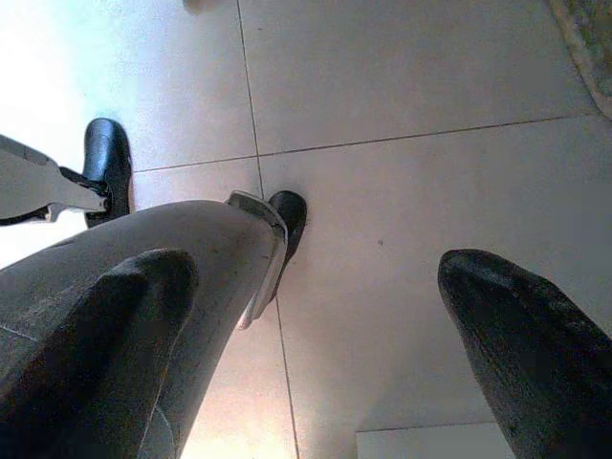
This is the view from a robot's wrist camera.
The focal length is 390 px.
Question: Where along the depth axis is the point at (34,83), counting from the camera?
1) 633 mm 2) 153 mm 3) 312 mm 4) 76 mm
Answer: 1)

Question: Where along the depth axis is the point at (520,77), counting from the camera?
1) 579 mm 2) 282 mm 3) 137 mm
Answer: 1)

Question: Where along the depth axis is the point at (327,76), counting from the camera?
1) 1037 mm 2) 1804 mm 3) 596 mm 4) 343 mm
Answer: 3)

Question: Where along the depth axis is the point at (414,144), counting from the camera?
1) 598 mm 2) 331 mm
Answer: 1)

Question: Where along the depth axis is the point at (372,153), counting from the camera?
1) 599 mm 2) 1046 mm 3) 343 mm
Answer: 1)

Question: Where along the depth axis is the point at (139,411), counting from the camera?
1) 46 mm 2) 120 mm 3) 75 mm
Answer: 3)

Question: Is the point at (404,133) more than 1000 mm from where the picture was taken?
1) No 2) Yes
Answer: 1)

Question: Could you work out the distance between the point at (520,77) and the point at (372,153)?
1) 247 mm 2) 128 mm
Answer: 1)

